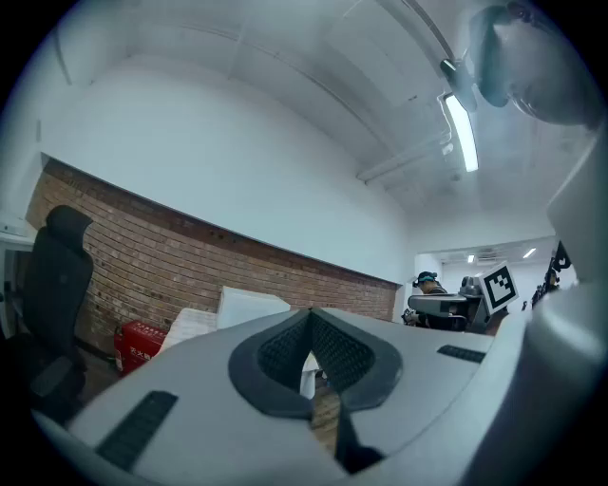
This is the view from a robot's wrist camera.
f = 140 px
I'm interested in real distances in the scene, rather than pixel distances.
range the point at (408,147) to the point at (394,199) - 4 feet
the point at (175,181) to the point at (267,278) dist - 4 feet
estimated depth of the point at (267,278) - 4 feet
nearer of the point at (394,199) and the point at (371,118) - the point at (371,118)
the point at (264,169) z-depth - 4 feet
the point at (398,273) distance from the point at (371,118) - 9 feet
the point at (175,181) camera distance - 3 feet
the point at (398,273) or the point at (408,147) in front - the point at (408,147)
